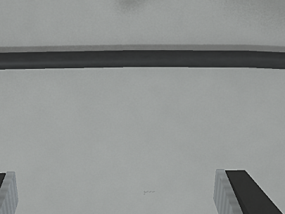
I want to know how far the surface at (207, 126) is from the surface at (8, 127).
0.09 m
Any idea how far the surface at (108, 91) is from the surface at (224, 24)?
0.05 m
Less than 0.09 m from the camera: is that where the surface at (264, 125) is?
no
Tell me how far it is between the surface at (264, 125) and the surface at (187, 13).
0.06 m
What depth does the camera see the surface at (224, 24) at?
0.17 m
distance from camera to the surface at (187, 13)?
0.16 m
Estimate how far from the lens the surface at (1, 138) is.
0.18 m
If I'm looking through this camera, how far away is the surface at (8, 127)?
0.18 m
